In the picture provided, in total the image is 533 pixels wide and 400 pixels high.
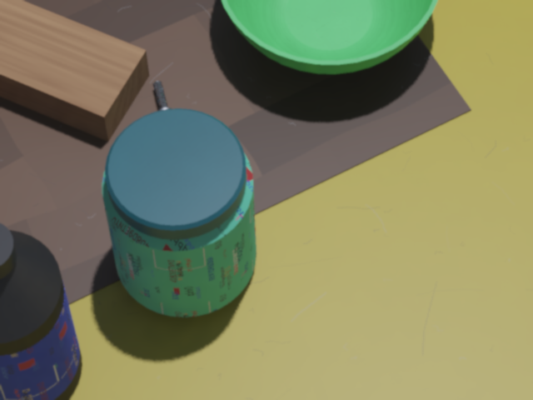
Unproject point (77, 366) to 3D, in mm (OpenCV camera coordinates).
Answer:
(-109, 96, 1047)

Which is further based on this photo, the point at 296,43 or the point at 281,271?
the point at 296,43

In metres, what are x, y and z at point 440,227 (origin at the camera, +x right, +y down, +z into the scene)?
(0.106, 0.017, 1.109)

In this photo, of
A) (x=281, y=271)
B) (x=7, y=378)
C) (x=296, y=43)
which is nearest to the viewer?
(x=7, y=378)

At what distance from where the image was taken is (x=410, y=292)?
1.087m

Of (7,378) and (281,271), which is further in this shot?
(281,271)

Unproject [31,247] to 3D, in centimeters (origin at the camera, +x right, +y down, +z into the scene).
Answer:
(-12.6, 2.5, 97.1)

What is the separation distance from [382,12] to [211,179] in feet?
0.775

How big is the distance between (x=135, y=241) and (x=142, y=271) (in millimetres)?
34

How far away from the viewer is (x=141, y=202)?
0.995 m

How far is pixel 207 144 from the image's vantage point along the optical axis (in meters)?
1.012

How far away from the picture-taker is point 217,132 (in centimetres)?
101.6

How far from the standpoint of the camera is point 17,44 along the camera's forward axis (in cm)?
114.4

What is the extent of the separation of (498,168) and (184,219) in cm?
23.7

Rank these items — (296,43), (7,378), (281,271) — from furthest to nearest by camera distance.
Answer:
1. (296,43)
2. (281,271)
3. (7,378)

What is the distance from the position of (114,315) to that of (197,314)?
0.168ft

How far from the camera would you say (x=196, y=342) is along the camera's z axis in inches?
42.26

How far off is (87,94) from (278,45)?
13.0cm

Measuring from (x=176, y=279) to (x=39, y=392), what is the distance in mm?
100

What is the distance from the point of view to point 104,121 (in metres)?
1.121

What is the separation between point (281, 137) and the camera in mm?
1141

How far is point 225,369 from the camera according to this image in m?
1.065

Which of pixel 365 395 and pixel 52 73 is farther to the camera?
pixel 52 73
